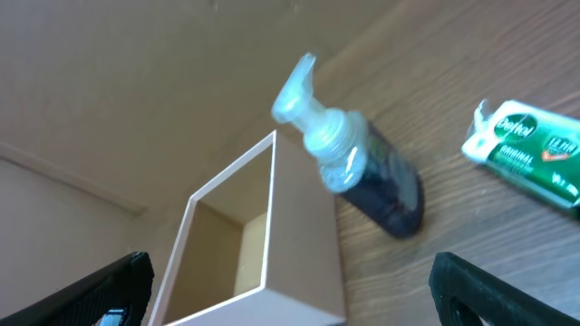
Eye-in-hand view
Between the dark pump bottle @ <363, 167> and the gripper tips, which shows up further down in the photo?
the gripper tips

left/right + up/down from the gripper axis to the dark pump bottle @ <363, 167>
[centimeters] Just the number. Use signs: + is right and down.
(5.8, 2.6)

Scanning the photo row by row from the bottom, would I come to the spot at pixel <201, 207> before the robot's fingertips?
no

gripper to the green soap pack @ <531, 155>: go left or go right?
right

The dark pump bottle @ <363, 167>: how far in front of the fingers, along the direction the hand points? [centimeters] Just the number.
13.1

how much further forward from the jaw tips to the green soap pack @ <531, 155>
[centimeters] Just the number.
11.6

